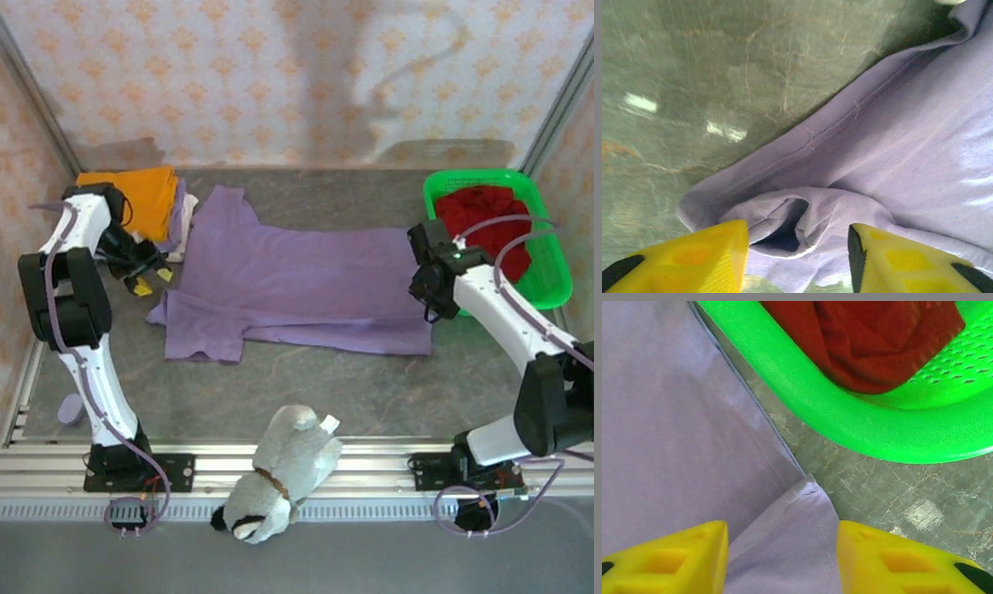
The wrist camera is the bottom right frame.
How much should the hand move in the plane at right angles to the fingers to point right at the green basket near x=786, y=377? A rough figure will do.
0 cm to the right and 5 cm up
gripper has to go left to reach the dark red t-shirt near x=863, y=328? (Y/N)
N
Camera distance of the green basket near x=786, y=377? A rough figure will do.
10 cm
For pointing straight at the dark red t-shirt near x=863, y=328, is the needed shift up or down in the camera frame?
Up
